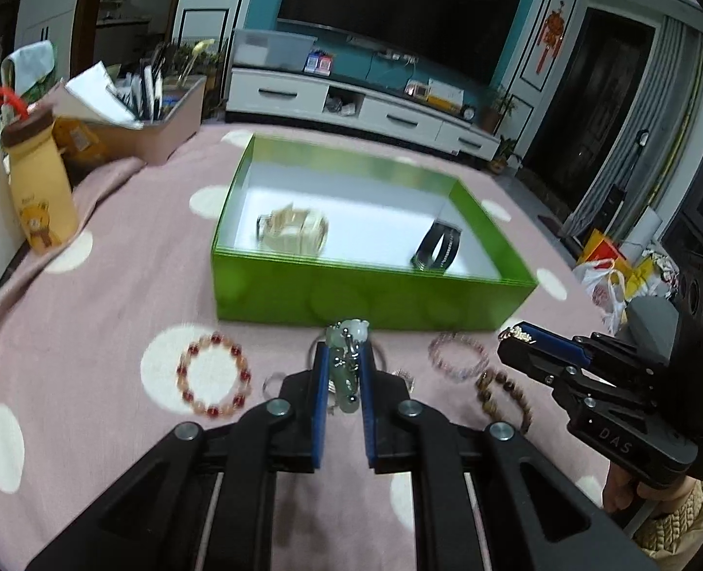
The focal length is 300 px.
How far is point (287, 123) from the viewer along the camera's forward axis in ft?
5.49

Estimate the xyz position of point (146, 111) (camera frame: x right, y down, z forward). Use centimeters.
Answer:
(-29.0, -24.4, 29.5)

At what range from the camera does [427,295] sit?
222 mm

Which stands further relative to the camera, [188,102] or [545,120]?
[545,120]

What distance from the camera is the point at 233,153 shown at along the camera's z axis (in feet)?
1.31

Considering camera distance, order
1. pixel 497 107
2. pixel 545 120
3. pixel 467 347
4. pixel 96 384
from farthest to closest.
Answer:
1. pixel 545 120
2. pixel 497 107
3. pixel 467 347
4. pixel 96 384

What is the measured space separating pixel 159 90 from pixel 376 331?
1.432 feet

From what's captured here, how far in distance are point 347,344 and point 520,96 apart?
2910 millimetres

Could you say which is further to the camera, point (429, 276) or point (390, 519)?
point (429, 276)

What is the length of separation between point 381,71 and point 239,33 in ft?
3.42

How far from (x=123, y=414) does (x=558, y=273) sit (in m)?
0.62

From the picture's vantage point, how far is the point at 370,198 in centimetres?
38.1

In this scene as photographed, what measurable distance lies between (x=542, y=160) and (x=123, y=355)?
11.241 feet

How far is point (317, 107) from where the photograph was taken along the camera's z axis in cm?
160.1

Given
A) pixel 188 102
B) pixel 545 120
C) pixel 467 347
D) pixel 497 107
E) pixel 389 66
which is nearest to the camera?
pixel 467 347

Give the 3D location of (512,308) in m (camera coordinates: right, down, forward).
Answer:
(0.157, 0.024, 0.263)

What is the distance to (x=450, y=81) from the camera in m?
1.83

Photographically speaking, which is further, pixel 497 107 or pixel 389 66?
pixel 497 107

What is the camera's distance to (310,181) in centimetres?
35.1

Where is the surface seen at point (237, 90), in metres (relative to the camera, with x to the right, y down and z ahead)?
(-0.662, -1.145, 1.391)

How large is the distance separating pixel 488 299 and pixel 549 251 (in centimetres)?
38.4

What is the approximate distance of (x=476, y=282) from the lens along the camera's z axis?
0.721ft

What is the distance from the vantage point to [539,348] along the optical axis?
0.15 meters
